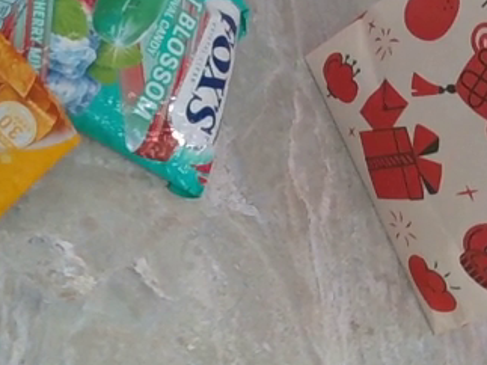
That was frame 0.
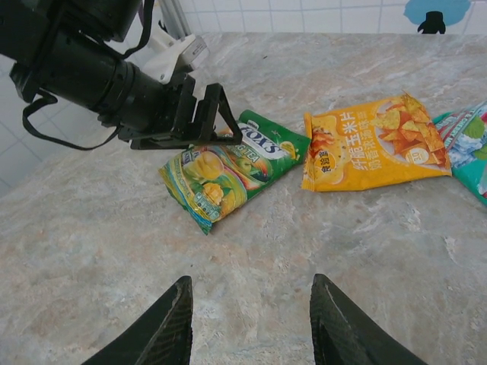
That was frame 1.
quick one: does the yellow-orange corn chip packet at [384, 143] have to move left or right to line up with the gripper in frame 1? left
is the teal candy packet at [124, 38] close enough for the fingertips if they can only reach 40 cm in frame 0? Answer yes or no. Yes
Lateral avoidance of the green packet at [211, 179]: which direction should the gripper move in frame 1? right
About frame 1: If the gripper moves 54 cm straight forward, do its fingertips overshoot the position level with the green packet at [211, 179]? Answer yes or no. Yes
